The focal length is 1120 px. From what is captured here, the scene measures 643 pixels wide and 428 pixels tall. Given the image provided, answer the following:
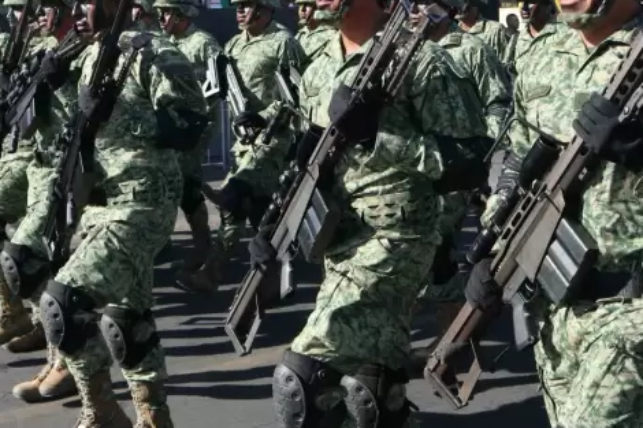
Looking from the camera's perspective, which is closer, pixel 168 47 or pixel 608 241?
pixel 608 241

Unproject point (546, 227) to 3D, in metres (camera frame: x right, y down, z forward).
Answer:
(0.64, 0.04, 3.24)

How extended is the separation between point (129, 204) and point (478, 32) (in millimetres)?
5524

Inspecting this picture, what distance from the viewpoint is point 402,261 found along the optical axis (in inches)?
156

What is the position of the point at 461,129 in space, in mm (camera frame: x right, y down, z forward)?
(485, -295, 3909)

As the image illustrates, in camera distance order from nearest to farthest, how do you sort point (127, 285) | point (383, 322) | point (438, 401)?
point (383, 322) < point (127, 285) < point (438, 401)

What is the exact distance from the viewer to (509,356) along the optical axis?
681 cm

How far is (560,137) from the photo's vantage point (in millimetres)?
3400

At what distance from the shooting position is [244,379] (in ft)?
21.0

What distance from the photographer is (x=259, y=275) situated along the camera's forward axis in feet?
14.4

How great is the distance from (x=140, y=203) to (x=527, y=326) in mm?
2278

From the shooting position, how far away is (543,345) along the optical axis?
11.3 feet

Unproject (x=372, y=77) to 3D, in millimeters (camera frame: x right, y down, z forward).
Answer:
(175, -468, 3835)

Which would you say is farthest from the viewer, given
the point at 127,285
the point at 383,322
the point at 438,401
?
the point at 438,401

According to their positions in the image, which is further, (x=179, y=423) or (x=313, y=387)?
(x=179, y=423)

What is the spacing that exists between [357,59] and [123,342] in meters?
1.70

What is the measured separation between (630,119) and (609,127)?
0.23 feet

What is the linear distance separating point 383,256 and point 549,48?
90 centimetres

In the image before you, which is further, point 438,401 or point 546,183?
point 438,401

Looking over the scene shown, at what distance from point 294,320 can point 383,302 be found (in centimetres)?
366

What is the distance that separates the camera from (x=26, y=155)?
21.1 feet

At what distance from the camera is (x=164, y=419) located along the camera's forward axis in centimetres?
515

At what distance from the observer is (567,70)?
3.47 m
